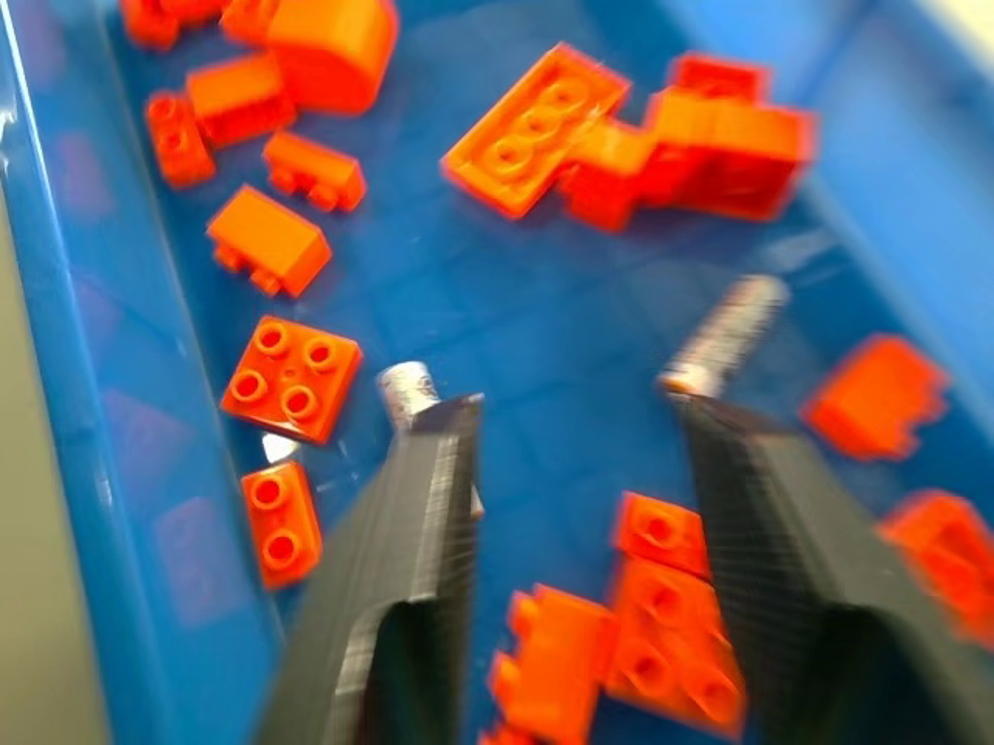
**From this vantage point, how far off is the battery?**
Roughly 17 cm.

